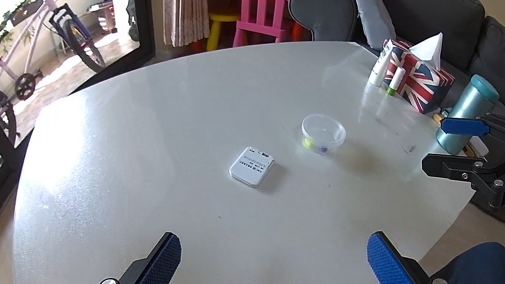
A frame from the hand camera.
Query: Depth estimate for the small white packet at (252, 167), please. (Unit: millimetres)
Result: 265 mm
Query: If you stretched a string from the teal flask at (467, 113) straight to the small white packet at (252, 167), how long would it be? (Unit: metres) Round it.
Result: 0.38 m
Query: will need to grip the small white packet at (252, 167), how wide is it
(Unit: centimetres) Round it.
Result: 4 cm
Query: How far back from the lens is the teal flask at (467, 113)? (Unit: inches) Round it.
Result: 11 in
